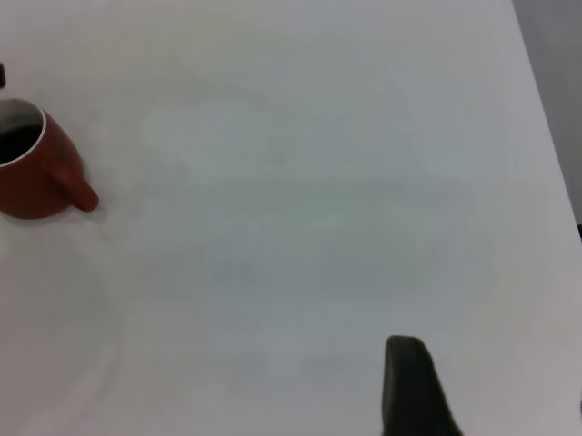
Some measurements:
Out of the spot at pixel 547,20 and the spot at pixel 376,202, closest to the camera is the spot at pixel 376,202.
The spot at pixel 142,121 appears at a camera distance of sixty centimetres.
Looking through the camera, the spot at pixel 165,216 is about fifty-four centimetres away.
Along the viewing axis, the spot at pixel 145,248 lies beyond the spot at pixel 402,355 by forty-one centimetres.
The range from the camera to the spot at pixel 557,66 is eighty-two centimetres.
